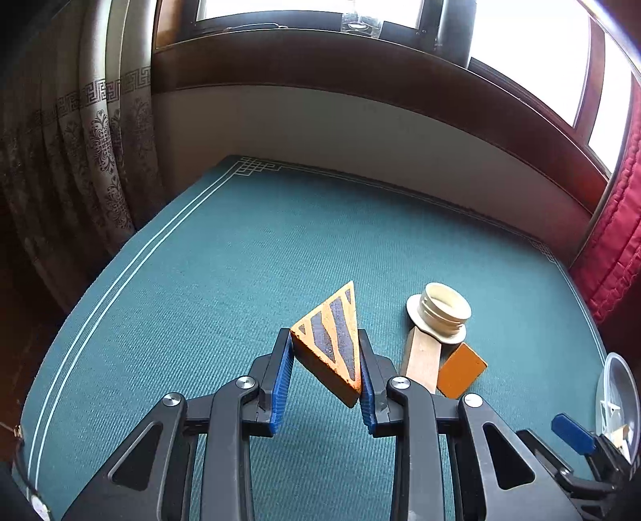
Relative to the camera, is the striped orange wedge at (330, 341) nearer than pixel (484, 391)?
yes

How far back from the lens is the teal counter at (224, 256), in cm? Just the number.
24

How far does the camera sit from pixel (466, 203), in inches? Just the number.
17

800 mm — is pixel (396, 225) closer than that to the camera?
yes

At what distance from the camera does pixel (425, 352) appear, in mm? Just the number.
173

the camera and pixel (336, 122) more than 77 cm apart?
no

